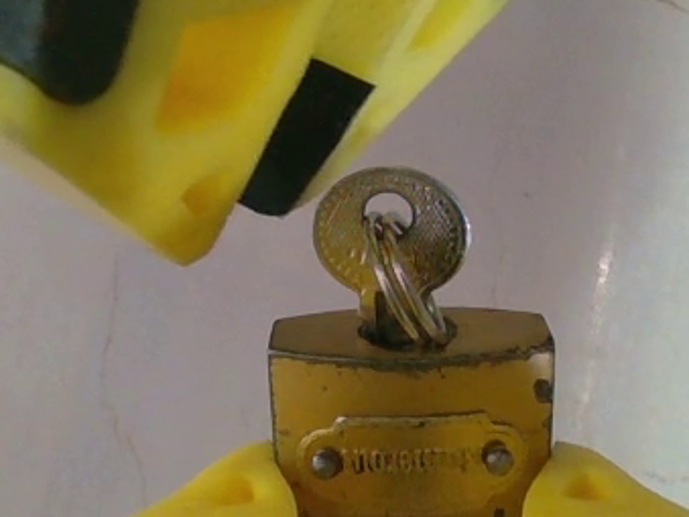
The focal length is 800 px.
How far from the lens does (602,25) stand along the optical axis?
0.236 m

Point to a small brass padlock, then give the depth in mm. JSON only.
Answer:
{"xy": [405, 452], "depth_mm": 81}

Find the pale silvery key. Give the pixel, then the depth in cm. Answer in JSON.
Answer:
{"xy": [391, 228], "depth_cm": 8.4}

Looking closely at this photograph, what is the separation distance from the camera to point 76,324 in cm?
40.2

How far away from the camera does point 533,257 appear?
23.1cm

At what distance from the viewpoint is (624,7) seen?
0.231 m

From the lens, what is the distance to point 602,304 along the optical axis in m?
0.212

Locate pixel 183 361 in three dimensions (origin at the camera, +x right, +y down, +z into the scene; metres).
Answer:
(-0.065, 0.041, 0.333)

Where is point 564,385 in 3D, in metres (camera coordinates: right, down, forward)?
(0.059, 0.034, 0.214)

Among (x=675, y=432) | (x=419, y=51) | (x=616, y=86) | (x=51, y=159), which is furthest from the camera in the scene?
(x=616, y=86)

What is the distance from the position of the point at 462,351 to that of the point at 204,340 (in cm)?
25.7

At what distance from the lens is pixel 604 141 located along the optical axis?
22.4 cm

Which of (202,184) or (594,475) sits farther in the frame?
(594,475)

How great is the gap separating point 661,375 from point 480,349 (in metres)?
0.133

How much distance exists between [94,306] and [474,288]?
22.1cm

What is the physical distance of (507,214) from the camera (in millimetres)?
242

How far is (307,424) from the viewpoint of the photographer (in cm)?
8.2

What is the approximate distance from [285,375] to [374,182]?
0.88 inches

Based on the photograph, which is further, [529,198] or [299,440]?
[529,198]
